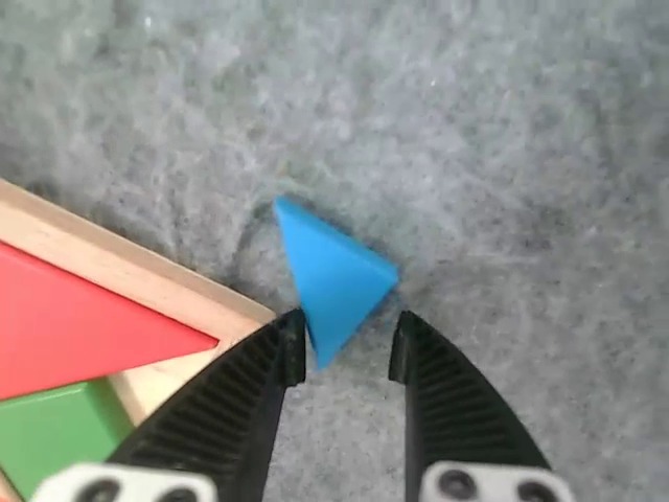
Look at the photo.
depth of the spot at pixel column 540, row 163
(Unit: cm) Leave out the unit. 11.9
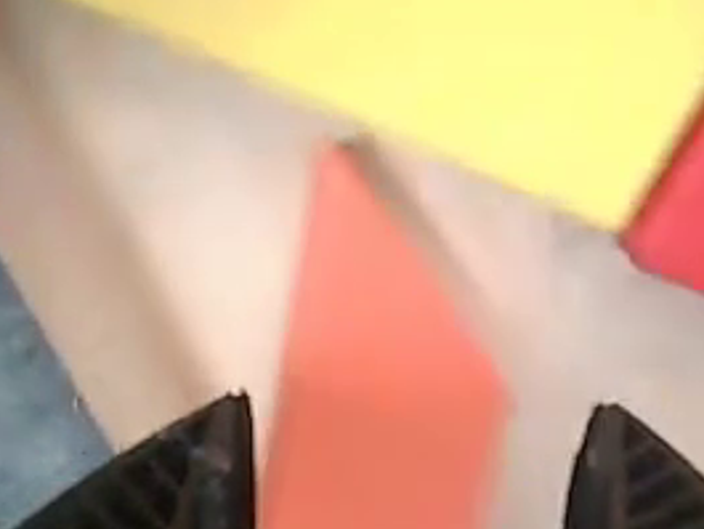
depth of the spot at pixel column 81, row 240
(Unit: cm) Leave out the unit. 13.4
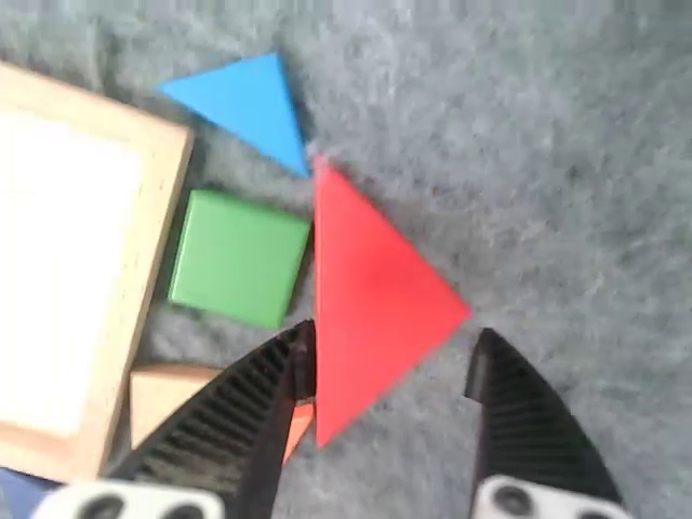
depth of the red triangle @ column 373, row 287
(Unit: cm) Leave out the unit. 14.9
